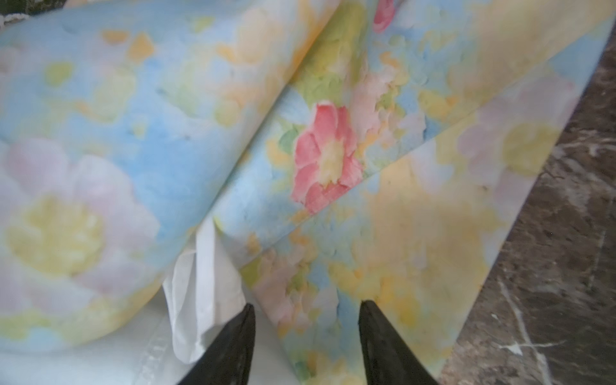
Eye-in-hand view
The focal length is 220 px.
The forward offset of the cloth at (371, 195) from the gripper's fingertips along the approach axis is 45 mm.
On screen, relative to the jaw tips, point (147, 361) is lower.
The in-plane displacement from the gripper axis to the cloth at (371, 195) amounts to 37 mm right and 31 mm up.
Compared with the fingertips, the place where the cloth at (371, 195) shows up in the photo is higher.
